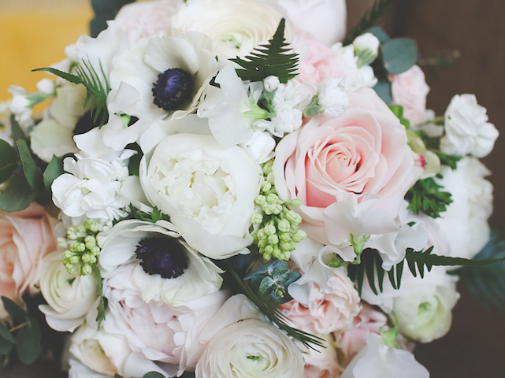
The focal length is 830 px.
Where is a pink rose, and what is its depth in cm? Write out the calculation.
Location: (346, 161)
Endpoints: (276, 183), (405, 142)
Size in pixels = √((405 − 276)² + (183 − 142)²) = 135 px
True size ≈ 6.3 cm
Distance from the camera = focal length × true size ÷ size in pixels = 830 × 6.3 ÷ 135 = 38.7 cm
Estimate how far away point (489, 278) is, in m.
0.47
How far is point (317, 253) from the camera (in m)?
0.39
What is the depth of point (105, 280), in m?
0.40
